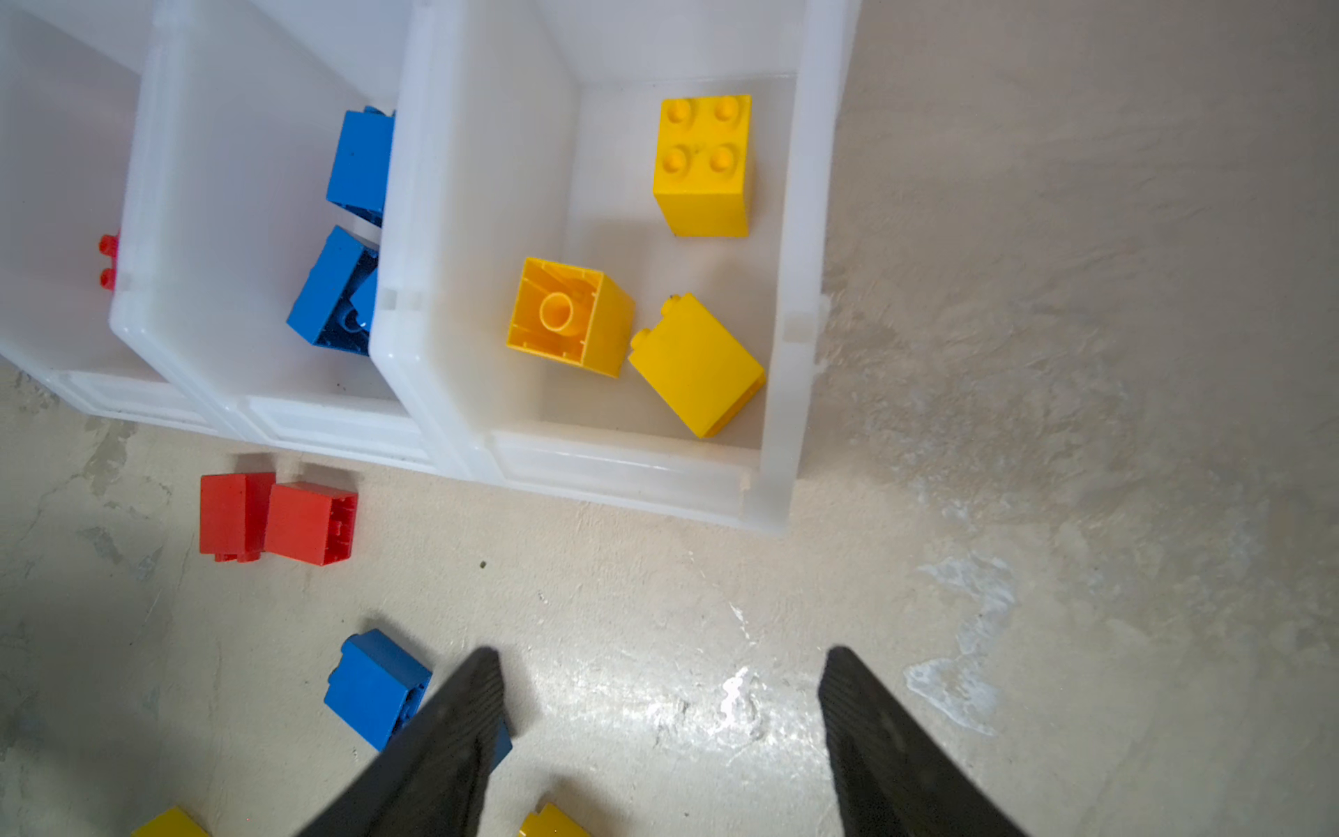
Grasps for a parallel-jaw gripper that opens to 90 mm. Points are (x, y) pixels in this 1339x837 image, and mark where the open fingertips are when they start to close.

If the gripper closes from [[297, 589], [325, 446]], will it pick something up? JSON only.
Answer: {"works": false, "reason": "blocked"}

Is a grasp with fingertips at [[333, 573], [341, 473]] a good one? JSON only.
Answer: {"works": true}

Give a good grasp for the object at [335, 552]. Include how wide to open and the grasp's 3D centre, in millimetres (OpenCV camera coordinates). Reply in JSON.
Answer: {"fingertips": [[316, 571], [324, 467]], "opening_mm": 50, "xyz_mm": [-175, 52, 242]}

